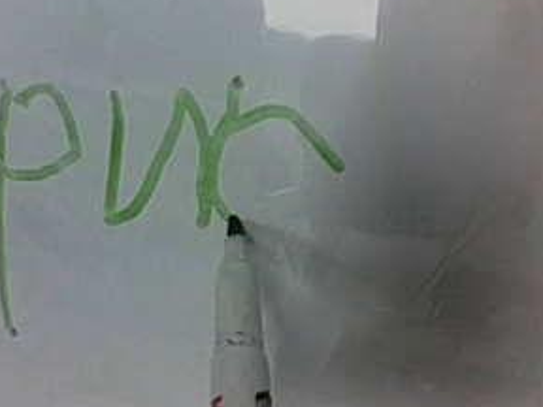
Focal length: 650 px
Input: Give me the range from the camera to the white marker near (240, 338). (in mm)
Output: About 112 mm.
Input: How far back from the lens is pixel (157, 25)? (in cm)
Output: Depth: 12.1 cm.
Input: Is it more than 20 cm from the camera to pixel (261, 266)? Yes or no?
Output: no
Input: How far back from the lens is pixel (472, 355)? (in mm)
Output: Maybe 138 mm.
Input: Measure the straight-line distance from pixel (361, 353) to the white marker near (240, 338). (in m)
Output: Somewhere around 0.042 m.
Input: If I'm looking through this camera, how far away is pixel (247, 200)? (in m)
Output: Maybe 0.133 m.
